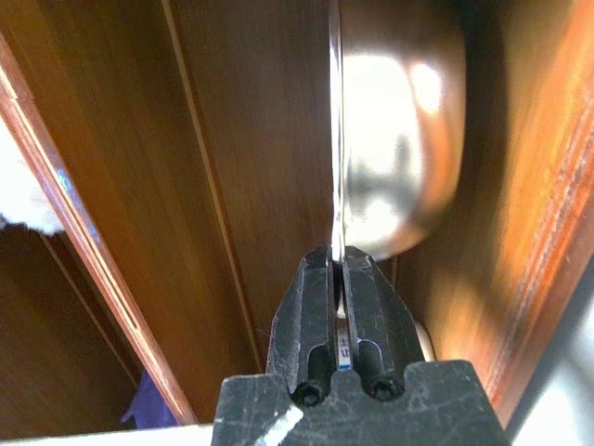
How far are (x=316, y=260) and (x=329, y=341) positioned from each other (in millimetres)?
32

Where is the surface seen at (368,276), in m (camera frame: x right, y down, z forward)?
(0.019, 0.013, 0.092)

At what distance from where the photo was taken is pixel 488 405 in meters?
0.058

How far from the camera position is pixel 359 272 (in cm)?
9.4

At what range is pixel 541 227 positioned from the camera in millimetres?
108

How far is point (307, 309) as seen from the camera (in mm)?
82

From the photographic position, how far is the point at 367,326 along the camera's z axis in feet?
0.246

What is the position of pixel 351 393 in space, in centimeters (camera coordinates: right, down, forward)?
(1.0, 2.9, 6.1)

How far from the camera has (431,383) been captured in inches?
2.41

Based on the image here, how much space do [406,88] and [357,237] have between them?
5.3 centimetres

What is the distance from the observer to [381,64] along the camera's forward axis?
11.2 centimetres

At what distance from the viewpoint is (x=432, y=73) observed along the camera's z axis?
11.5 cm

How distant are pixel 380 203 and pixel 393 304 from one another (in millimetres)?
55

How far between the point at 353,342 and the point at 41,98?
0.125 meters

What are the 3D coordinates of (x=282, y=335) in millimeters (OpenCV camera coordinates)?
(-2, 24, 78)

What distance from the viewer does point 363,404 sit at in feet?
0.193
